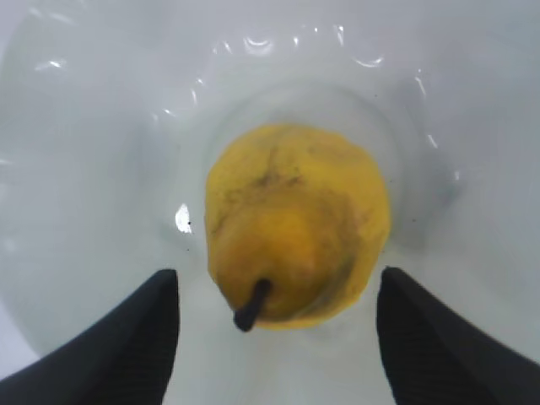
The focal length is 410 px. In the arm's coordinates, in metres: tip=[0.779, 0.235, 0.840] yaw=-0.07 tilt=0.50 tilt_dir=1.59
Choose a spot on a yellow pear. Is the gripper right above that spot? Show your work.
Yellow pear: at (297, 223)
Where the gripper would land: (278, 298)
Gap right in the picture ≈ 0.005 m
Gap up in the picture ≈ 0.021 m
Picture right, in the arm's axes = (cos(yaw), sin(yaw)) = (cos(-0.07), sin(-0.07)) = (0.998, -0.070)
Picture up, in the arm's axes = (-sin(yaw), cos(yaw)) = (0.070, 0.998)
Move = gap right * picture right + gap up * picture up = 0.005 * (0.998, -0.070) + 0.021 * (0.070, 0.998) = (0.006, 0.021) m
New position = tip + move = (0.779, 0.235) + (0.006, 0.021) = (0.785, 0.256) m
Length of the move = sqrt(0.006^2 + 0.021^2) = 0.022 m
Lined up (within 0.02 m)? 0.022 >= 0.02, so no
